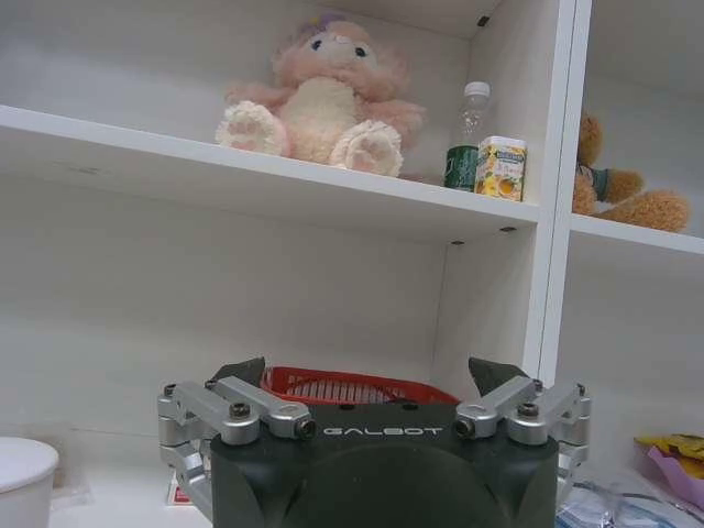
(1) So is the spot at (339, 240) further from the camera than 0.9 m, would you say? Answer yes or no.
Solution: no
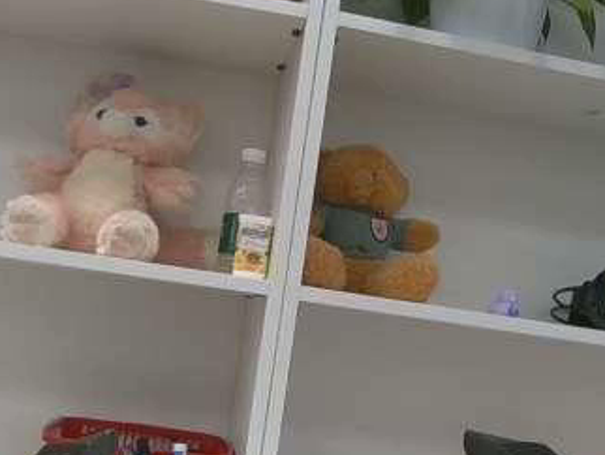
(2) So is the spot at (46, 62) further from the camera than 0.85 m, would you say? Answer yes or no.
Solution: yes
